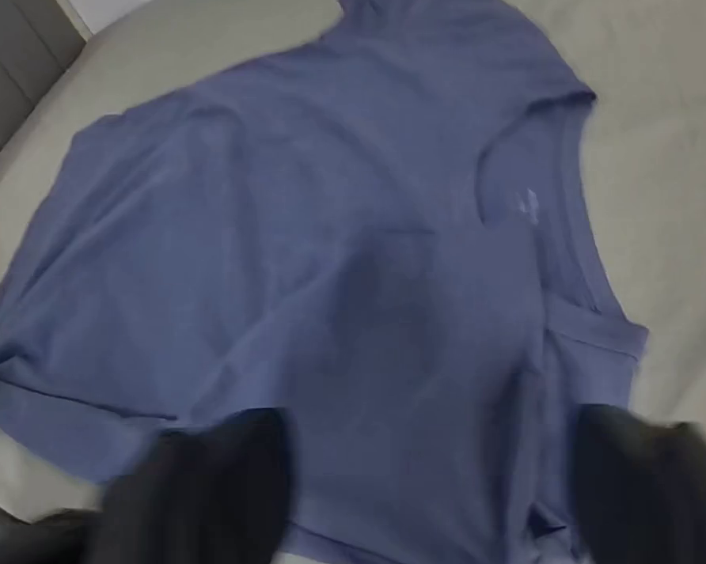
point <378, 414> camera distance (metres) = 0.232
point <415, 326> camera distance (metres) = 0.246
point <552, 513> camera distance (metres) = 0.177
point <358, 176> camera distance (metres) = 0.322
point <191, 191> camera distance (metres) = 0.386
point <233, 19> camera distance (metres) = 0.618
